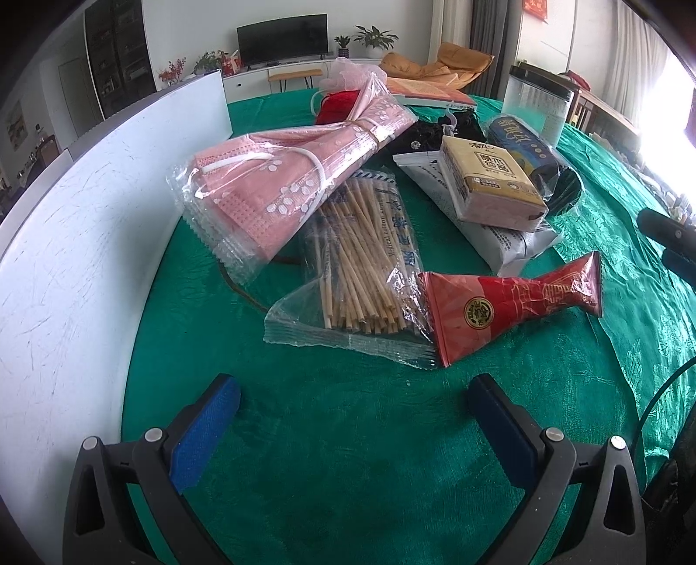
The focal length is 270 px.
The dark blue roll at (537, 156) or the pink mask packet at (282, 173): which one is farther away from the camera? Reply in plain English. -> Between the pink mask packet at (282, 173) and the dark blue roll at (537, 156), the one that lies farther from the camera is the dark blue roll.
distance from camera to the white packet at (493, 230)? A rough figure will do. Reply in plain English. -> In camera coordinates, the white packet at (493, 230) has a depth of 6in.
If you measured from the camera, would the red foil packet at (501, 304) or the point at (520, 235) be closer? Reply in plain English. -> Between the point at (520, 235) and the red foil packet at (501, 304), the nearer to the camera turns out to be the red foil packet at (501, 304).
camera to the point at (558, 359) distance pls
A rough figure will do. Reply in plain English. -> The distance between the camera and the point at (558, 359) comes out to 4in.
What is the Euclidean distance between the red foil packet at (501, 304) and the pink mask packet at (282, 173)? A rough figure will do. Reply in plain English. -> From the red foil packet at (501, 304) to the pink mask packet at (282, 173) it is 5in.
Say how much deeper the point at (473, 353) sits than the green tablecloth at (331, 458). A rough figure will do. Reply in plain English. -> Subtracting the depth of the green tablecloth at (331, 458) from that of the point at (473, 353) gives 1in.
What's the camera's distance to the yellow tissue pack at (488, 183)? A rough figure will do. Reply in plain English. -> The yellow tissue pack at (488, 183) lies at roughly 5in from the camera.
